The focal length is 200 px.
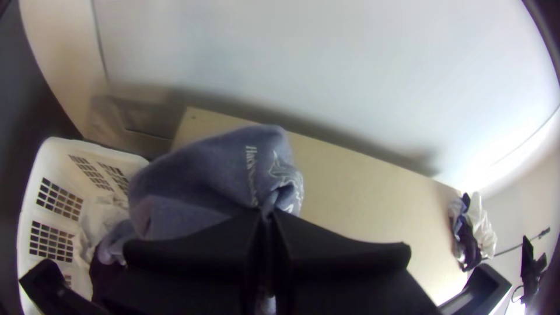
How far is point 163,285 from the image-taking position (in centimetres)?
3.5

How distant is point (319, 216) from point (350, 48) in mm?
370

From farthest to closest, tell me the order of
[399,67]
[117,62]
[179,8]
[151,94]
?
1. [151,94]
2. [117,62]
3. [399,67]
4. [179,8]

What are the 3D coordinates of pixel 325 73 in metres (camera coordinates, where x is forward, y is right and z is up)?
(0.437, 0.144, 0.212)

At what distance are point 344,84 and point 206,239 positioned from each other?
1.667 feet

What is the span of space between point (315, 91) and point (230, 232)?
49.8 cm

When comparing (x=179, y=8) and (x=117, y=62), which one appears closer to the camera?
(x=179, y=8)

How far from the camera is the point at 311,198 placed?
16.19 inches

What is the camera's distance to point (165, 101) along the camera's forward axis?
577 mm

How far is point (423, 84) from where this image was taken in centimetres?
38.8

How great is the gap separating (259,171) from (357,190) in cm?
41.6

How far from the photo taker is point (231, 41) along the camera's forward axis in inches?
15.30

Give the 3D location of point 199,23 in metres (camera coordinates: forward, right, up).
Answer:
(0.346, -0.145, 0.300)

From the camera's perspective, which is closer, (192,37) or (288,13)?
(288,13)

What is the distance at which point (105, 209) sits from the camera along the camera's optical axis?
470 mm

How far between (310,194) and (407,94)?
15.53 inches

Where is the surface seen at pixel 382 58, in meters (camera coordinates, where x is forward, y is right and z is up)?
(0.364, 0.269, 0.237)

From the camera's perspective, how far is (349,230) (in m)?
0.401

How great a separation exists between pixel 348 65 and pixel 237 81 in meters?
0.284

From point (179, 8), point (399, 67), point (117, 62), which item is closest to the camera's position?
point (179, 8)

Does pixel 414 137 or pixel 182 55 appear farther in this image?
pixel 414 137

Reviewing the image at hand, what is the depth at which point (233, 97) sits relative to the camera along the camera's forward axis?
0.545 meters

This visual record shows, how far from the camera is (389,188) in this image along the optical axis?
1.601 ft
